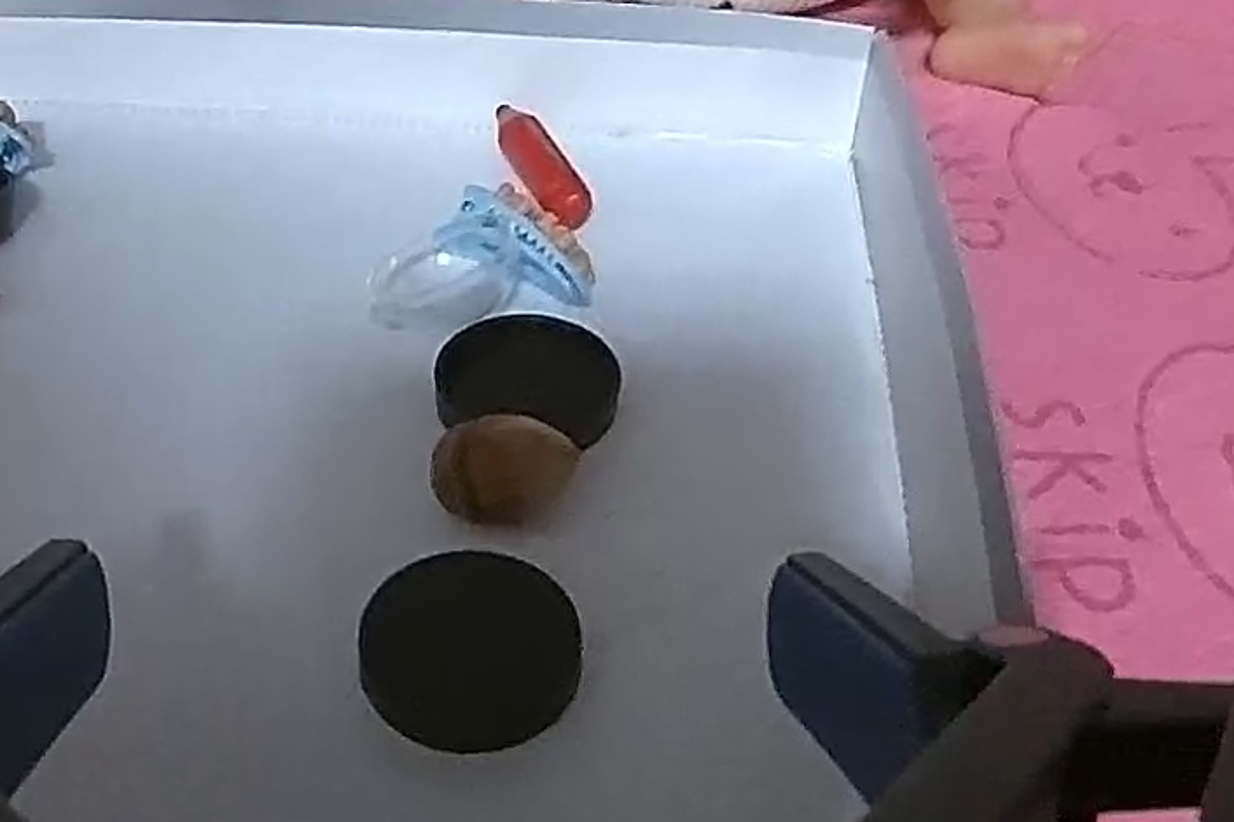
In the photo, the white cardboard tray @ (x=179, y=387) appears, relative to the black round lid @ (x=469, y=639), more to the left.
the on-screen vertical direction for getting the white cardboard tray @ (x=179, y=387) to the black round lid @ (x=469, y=639) is down
